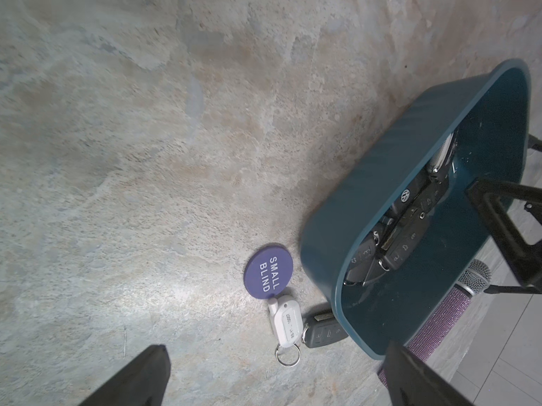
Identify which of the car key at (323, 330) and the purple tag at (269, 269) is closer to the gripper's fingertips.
purple tag

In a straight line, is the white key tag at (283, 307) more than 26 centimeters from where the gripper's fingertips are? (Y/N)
N

